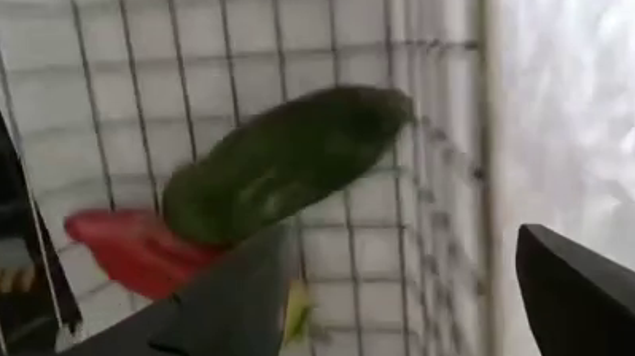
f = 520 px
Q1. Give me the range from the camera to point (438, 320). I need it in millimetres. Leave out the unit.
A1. 243

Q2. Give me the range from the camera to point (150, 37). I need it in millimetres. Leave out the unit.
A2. 244

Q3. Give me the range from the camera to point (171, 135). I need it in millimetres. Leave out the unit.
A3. 253

